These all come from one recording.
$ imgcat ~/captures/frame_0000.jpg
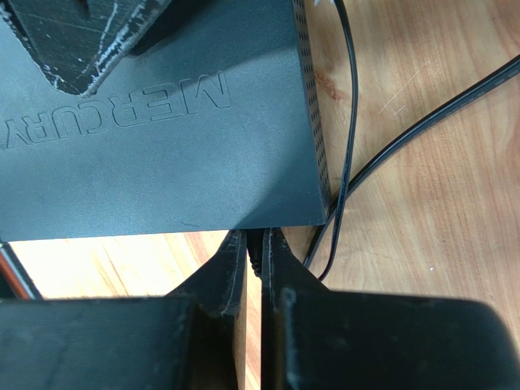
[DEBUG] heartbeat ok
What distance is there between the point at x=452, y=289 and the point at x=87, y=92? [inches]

5.9 inches.

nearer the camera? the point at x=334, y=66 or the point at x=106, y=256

The point at x=334, y=66.

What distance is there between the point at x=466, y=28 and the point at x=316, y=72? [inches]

1.9 inches.

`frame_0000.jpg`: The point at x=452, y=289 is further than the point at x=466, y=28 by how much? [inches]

1.3 inches.

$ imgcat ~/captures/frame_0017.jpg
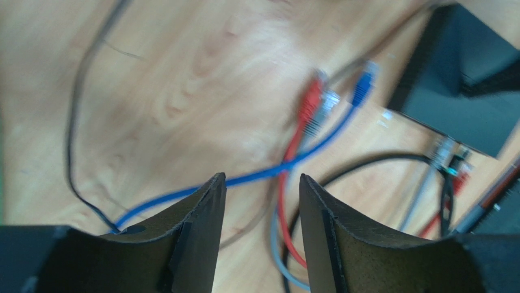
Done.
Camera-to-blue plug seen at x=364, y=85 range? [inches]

9.0 inches.

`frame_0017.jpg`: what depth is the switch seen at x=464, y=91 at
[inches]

9.8 inches.

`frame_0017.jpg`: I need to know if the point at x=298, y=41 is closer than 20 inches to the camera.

Yes.

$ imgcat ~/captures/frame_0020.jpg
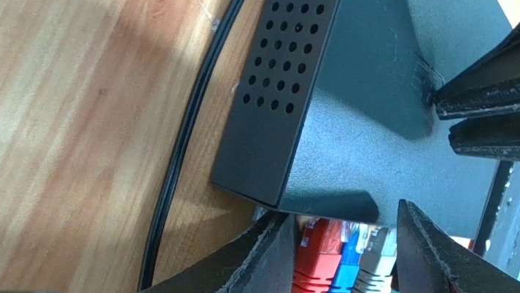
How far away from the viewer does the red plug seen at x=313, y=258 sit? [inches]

5.6 inches.

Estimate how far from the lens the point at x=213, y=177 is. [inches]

5.0 inches.

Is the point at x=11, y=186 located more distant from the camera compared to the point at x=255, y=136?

No.

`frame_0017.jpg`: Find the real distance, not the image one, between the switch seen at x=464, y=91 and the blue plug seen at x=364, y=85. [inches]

4.1 inches.

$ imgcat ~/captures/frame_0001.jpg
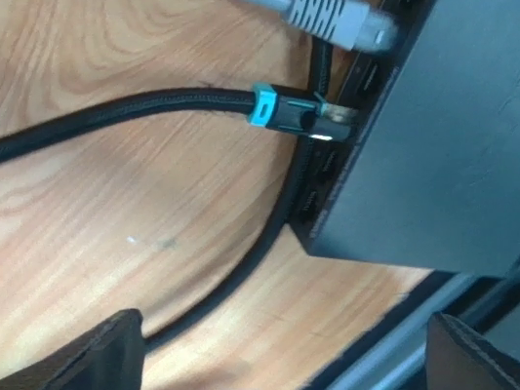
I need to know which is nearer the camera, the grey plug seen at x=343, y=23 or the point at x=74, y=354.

The point at x=74, y=354.

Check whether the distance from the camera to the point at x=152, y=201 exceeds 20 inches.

No.

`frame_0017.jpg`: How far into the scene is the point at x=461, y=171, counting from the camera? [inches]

12.0 inches.

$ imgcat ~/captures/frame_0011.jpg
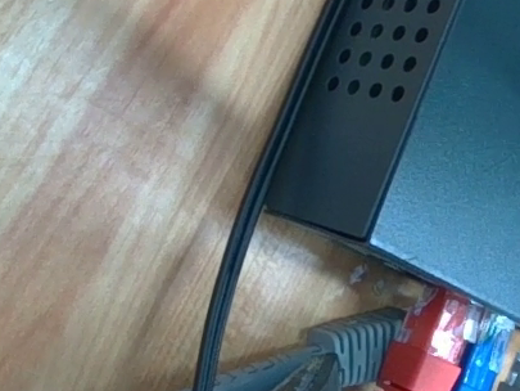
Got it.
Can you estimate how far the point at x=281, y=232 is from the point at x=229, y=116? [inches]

0.9 inches.

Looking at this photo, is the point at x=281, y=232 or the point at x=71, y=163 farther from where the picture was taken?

The point at x=281, y=232.

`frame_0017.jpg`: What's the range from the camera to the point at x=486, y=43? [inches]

9.5 inches.

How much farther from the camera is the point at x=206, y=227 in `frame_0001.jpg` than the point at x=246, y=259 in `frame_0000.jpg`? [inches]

4.7 inches.

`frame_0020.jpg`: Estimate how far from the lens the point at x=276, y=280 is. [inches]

4.3 inches.

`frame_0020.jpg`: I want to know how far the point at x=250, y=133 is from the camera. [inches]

4.8 inches.

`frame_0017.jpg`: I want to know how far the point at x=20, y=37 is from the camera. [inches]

6.6 inches.

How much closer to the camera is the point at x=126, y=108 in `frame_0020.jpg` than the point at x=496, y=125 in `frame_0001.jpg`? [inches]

3.8 inches.

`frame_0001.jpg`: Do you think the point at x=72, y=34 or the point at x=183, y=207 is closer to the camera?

The point at x=72, y=34.

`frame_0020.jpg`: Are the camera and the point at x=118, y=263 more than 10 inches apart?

No.

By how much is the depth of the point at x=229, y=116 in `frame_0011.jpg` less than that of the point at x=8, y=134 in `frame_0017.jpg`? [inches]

1.7 inches.

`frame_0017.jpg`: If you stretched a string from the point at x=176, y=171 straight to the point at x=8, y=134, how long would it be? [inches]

4.5 inches.

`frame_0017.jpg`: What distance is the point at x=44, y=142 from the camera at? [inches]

7.4 inches.

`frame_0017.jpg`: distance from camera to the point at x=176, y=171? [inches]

8.7 inches.

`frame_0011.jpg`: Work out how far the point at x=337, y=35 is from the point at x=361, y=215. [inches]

1.3 inches.

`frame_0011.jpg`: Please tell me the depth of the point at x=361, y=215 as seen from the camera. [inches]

4.9 inches.

